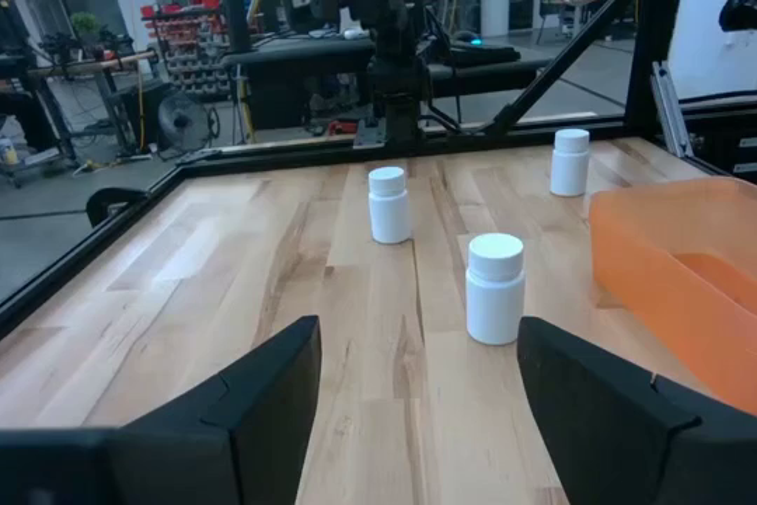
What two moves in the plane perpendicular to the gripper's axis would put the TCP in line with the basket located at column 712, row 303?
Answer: right by 17.5 cm, then down by 5.4 cm
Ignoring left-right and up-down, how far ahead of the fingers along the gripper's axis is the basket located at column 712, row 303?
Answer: 13.1 cm
